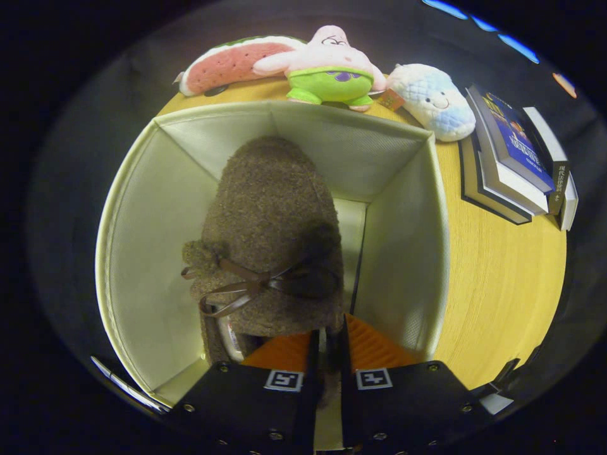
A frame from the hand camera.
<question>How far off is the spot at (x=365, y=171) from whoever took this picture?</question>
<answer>Depth: 6.1 in.</answer>
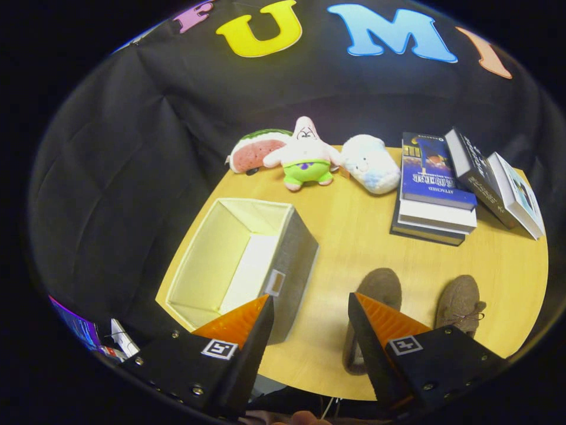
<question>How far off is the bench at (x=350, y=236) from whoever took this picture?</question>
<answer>Depth: 15.7 in.</answer>
